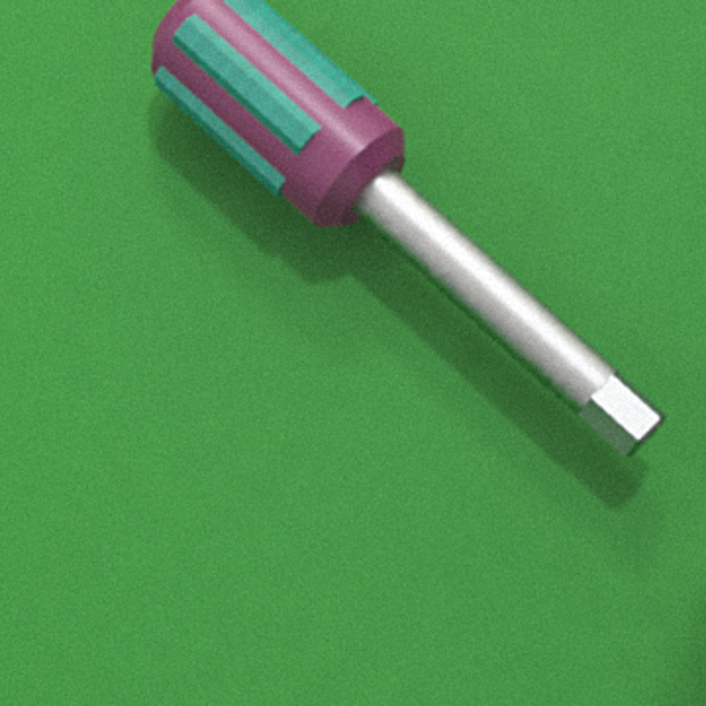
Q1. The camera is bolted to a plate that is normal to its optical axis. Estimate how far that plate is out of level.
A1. 17°

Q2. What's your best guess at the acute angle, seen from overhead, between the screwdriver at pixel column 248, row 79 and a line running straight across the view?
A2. 44°

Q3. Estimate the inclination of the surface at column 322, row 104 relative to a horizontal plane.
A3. 9°

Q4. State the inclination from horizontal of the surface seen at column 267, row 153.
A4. 53°

